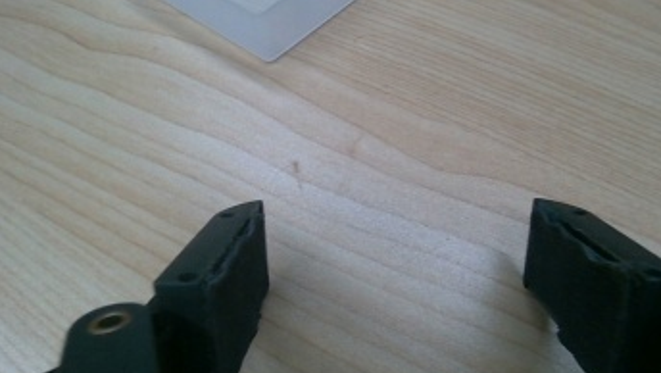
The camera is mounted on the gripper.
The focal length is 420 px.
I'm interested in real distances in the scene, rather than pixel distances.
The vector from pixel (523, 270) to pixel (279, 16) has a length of 12.7 centimeters.
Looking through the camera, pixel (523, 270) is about 10.6 centimeters away.
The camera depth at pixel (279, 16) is 16.5 centimeters.
